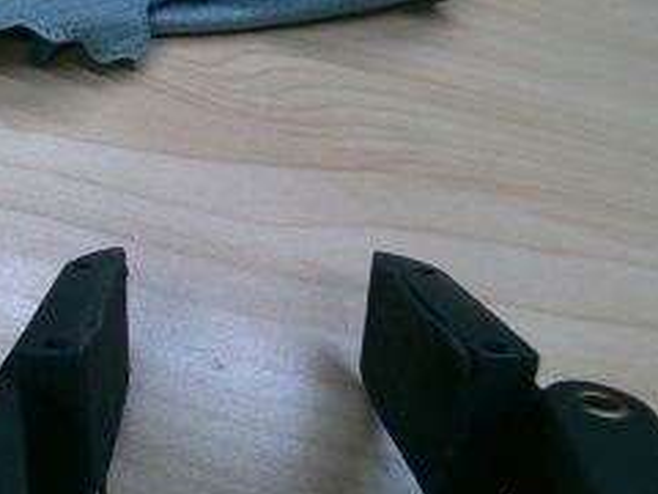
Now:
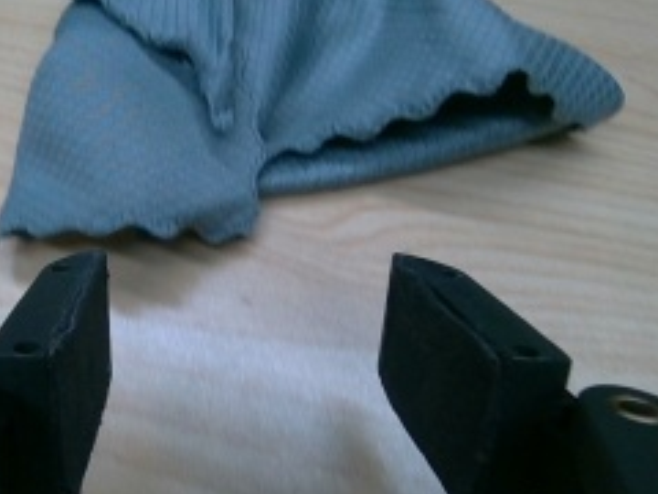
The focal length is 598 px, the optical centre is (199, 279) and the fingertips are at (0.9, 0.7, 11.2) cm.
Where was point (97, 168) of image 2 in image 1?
out of view
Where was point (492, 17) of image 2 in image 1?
out of view
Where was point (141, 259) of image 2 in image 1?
[30, 81]
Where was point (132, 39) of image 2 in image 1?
out of view
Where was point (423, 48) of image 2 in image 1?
out of view
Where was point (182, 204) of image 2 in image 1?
[72, 15]
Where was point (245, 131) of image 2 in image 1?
out of view
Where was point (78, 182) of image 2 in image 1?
out of view
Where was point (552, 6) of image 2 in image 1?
out of view
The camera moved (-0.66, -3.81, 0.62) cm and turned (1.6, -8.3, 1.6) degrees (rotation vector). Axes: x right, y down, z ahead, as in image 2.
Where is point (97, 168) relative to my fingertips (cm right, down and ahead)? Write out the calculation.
Match in image 1: out of view, so can't triangulate
Depth ≈ 13.4 cm
Right of the camera = (x - centre x) · depth / focal length = (97 - 199) · 13.4 / 598 = -2.3 cm
Down from the camera = (y - centre y) · depth / focal length = (168 - 279) · 13.4 / 598 = -2.5 cm
From the fingertips = (right, down, depth) - fingertips = (-2.3, -2.5, 13.4) - (0.9, 0.7, 11.2) = (-3.2, -3.2, 2.2) cm
Would closing now pinch that exact spot? no
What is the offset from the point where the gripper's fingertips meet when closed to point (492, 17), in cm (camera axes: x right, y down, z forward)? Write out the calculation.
Match in image 1: out of view, so can't triangulate
Depth ≈ 14.0 cm
Right of the camera = (x - centre x) · depth / focal length = (492 - 199) · 14.0 / 598 = 6.9 cm
Down from the camera = (y - centre y) · depth / focal length = (17 - 279) · 14.0 / 598 = -6.1 cm
From the fingertips = (right, down, depth) - fingertips = (6.9, -6.1, 14.0) - (0.9, 0.7, 11.2) = (6.0, -6.8, 2.8) cm
Would closing now pinch that exact spot? no
